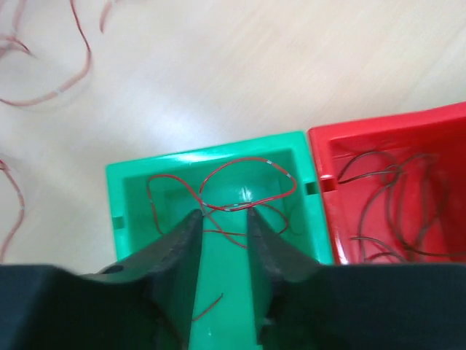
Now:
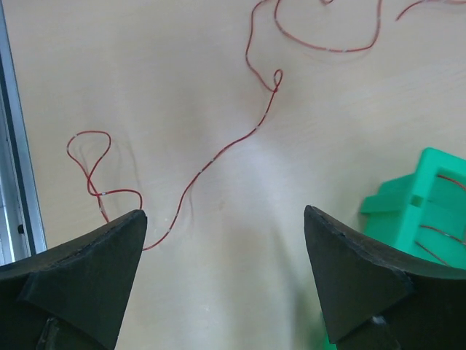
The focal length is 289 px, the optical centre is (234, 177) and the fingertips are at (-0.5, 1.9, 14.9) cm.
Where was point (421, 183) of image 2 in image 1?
[115, 202]
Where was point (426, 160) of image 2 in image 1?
[111, 178]
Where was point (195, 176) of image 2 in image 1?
out of view
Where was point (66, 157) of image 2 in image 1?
out of view
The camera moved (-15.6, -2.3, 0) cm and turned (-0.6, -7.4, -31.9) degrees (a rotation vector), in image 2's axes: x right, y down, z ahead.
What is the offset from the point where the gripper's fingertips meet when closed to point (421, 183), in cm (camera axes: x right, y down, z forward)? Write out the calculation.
Match in image 1: (115, 202)
Lens distortion: small
With the camera's turn undone = (115, 202) rotated by (0.6, 7.4, 31.9) degrees = (160, 144)
Disparity in x = 160 - 421 = -261 px
Pixels from centre = 160 - 234 = -74 px
Depth = (focal length · move right - pixels from centre · move ahead) / disparity = (289 · (-15.6) - (-74) · 0) / (-261) = (-4508.4 - 0) / (-261) = -4508.4 / (-261) = 17.3 cm
Right of the camera = (x - centre x) · depth / focal length = (421 - 234) · 17.3 / 289 = 11.2 cm
Down from the camera = (y - centre y) · depth / focal length = (183 - 177) · 17.3 / 289 = 0.4 cm
From the fingertips = (right, down, depth) - fingertips = (11.2, 0.4, 17.3) - (-0.5, 1.9, 14.9) = (11.7, -1.5, 2.4) cm
Is that point where the fingertips would close? no
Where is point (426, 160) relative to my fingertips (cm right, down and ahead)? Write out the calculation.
Match in image 1: (111, 178)
Lens distortion: small
With the camera's turn undone = (111, 178) rotated by (0.6, 7.4, 31.9) degrees = (169, 123)
Disparity in x = 169 - 426 = -257 px
Pixels from centre = 169 - 234 = -65 px
Depth = (focal length · move right - pixels from centre · move ahead) / disparity = (289 · (-15.6) - (-65) · 0) / (-257) = (-4508.4 - 0) / (-257) = -4508.4 / (-257) = 17.5 cm
Right of the camera ≈ 11.8 cm
Down from the camera ≈ -1.0 cm
From the fingertips = (right, down, depth) - fingertips = (11.8, -1.0, 17.5) - (-0.5, 1.9, 14.9) = (12.3, -2.9, 2.6) cm
Is that point where the fingertips would close? no
